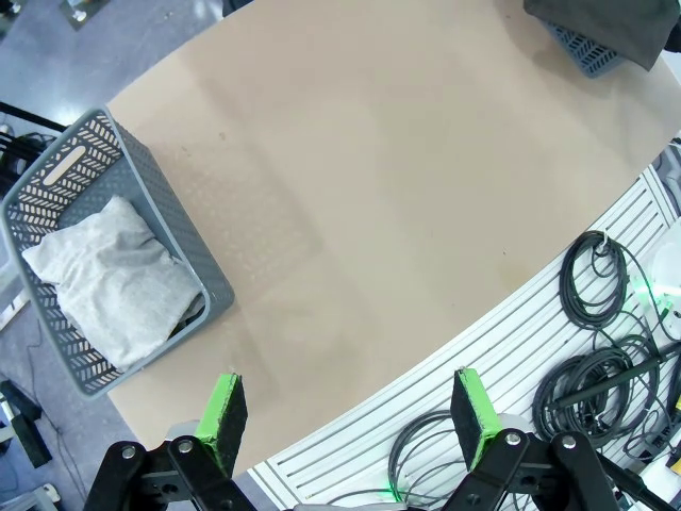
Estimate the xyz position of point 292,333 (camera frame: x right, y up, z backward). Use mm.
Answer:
(-61, -98, -492)

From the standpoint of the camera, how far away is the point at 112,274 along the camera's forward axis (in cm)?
38.8

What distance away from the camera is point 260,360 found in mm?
491

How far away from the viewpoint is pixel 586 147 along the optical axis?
497mm

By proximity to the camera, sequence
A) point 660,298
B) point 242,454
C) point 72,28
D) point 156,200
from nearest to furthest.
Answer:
point 156,200, point 242,454, point 660,298, point 72,28

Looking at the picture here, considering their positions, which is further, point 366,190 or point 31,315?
point 31,315

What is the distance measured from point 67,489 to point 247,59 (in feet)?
6.971

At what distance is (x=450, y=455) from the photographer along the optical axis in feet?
2.013

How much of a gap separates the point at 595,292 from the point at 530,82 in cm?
40.8

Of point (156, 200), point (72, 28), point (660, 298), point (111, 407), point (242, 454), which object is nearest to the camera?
point (156, 200)

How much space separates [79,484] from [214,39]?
2.022 metres

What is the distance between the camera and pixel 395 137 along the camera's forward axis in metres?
0.502

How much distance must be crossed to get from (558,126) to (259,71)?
18.01 inches

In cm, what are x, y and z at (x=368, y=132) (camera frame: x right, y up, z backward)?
(4.0, 17.0, -50.3)

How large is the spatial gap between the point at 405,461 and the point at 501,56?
0.696m

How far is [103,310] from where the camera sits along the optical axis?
0.381m

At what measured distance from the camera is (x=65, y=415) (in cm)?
137.4

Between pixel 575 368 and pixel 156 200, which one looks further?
pixel 575 368

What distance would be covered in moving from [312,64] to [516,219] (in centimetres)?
36.5

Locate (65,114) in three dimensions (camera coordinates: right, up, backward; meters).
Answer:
(-1.323, 0.695, -1.436)

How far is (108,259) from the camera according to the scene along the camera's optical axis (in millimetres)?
391

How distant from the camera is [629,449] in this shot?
0.605 m

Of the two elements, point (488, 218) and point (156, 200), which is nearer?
point (156, 200)
